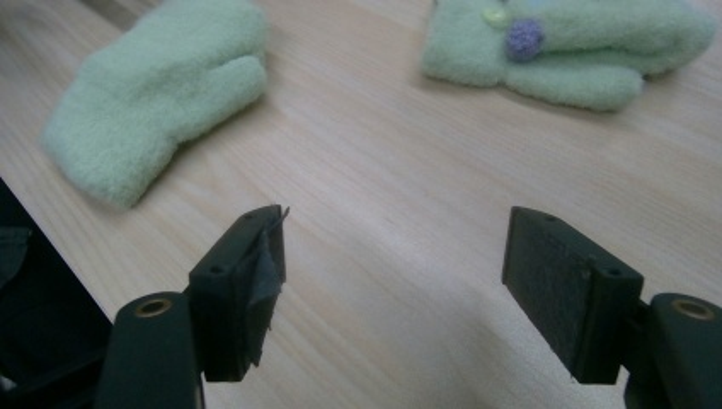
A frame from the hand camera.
Input: What's the straight distance from the surface at (x=678, y=96) over to the surface at (x=41, y=227) (centimetres)? Roughly is fine. Tell me briefly.
Output: My estimate is 28 cm.
Input: Give me the direct distance from the surface at (x=372, y=34) to the surface at (x=246, y=321). Measure in centimetres. Roughly is fine. Tell me briefly.
Output: Roughly 17 cm in a straight line.
Input: Is the surface at (x=68, y=16) set back farther from the camera than the surface at (x=246, y=321)? Yes or no?
Output: yes
Input: What distance separates the surface at (x=704, y=89) from the surface at (x=574, y=264) (centimetres)? Roughly is fine. Tell me briefly.
Output: Just about 15 cm.
Input: For this image, determine the depth of the surface at (x=372, y=34). Measure in centimetres. Roughly is fine. Tell me briefly.
Output: Its depth is about 19 cm.
Input: How far is the surface at (x=41, y=227) from me, looking through this camera (centimetres)? Roughly is fine. Tell me briefly.
Output: It's about 16 cm away.
Input: How far is the surface at (x=704, y=89) from where the picture was taken (centimetres)? Roughly is fine. Tell me briefly.
Output: Depth: 15 cm.
